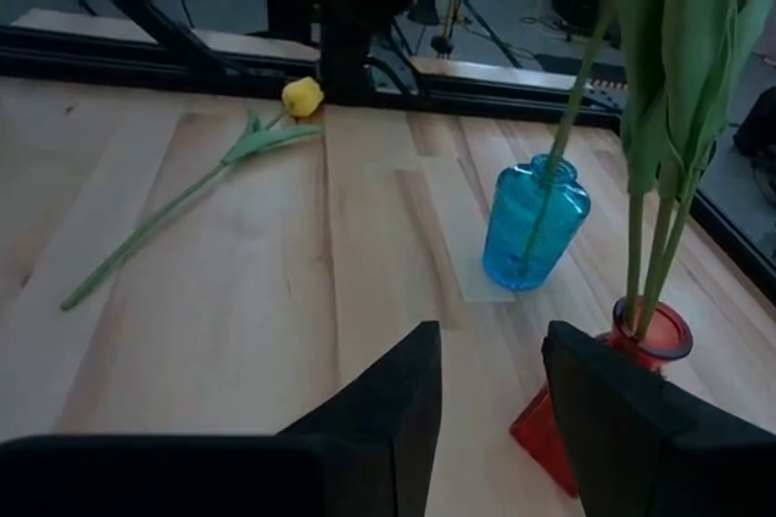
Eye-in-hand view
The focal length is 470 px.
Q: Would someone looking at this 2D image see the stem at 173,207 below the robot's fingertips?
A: No
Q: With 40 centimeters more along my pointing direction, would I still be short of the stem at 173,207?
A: No
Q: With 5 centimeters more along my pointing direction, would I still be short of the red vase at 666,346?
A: Yes
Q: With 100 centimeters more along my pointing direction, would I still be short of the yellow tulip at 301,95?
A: No
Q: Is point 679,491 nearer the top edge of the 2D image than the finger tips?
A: No
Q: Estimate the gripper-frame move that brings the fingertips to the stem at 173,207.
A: Left 0.227 meters, down 0.031 meters, forward 0.250 meters
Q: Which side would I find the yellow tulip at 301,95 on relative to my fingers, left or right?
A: Left
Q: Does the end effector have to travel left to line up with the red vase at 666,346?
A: No
